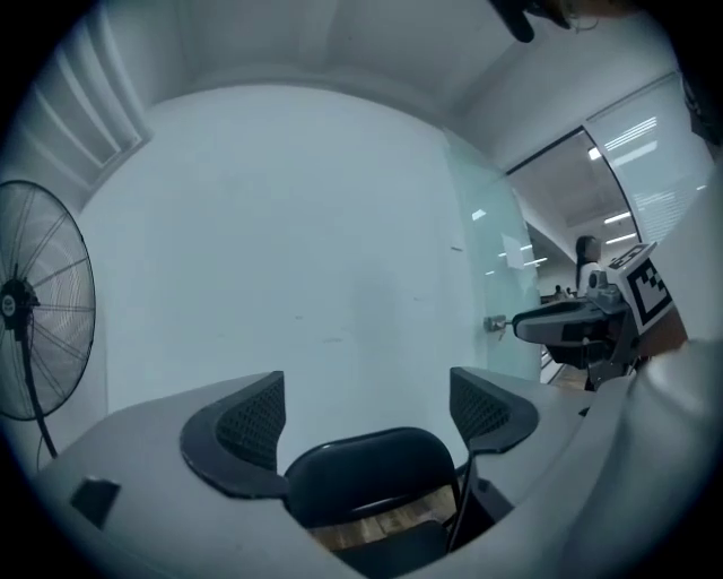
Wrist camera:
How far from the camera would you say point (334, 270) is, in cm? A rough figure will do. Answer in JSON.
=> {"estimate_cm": 62}
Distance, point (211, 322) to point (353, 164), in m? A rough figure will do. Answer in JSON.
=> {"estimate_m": 0.88}
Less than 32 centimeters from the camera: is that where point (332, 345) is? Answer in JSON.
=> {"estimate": false}
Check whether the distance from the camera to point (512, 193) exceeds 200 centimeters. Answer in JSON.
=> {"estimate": false}
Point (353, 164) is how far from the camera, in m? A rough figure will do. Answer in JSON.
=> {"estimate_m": 0.71}
